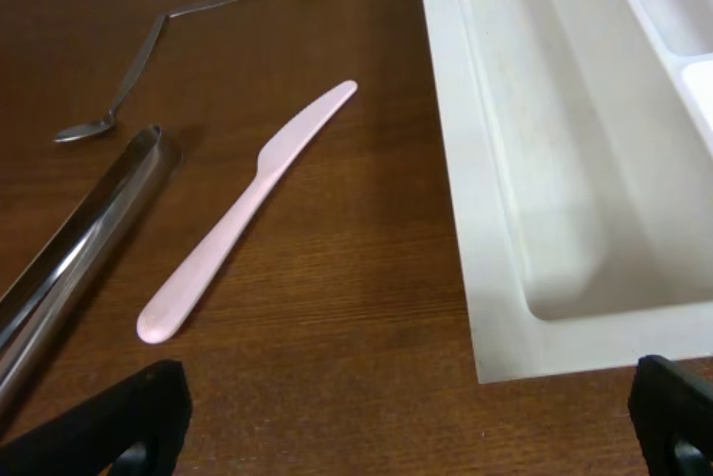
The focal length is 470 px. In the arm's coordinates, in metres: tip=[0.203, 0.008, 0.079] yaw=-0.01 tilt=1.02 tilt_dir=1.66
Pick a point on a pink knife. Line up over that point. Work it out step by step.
Pink knife: at (173, 302)
Going straight down, the gripper lands at: (450, 441)
Gap right in the picture ≈ -0.128 m
Gap up in the picture ≈ 0.060 m
Picture right, in the arm's axes = (cos(yaw), sin(yaw)) = (cos(-0.01), sin(-0.01)) = (1.000, -0.010)
Picture up, in the arm's axes = (-sin(yaw), cos(yaw)) = (0.010, 1.000)
Move = gap right · picture right + gap up · picture up = -0.128 · (1.000, -0.010) + 0.060 · (0.010, 1.000) = (-0.127, 0.061) m
Target = tip + move = (0.203, 0.008) + (-0.127, 0.061) = (0.076, 0.069) m
Length of the move = √((-0.127)² + 0.061²) = 0.141 m
Lined up to begin with (within 0.02 m)? 0.141 ≥ 0.02, so no
